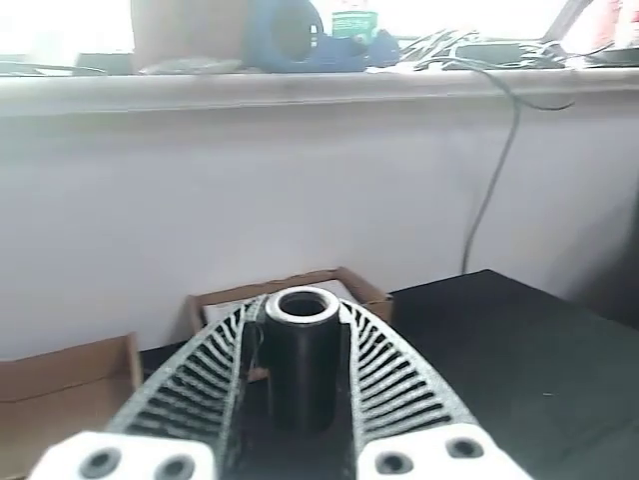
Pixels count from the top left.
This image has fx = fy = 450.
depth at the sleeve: 12.1cm
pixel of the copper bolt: not found
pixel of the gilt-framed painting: gilt-framed painting not visible
